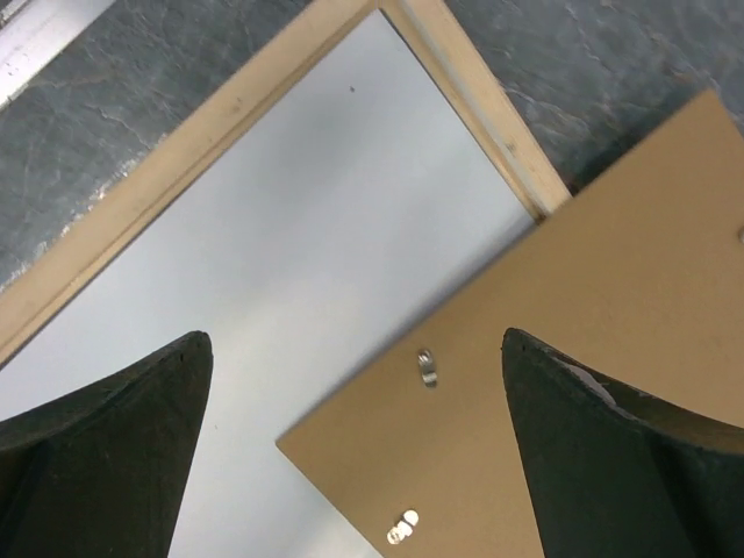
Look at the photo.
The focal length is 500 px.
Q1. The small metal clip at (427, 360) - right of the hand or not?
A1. Yes

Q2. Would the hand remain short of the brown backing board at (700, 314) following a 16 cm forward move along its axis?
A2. No

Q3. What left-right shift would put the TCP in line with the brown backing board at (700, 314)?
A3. 20.8 cm right

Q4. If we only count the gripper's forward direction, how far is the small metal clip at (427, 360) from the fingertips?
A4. 6.4 cm

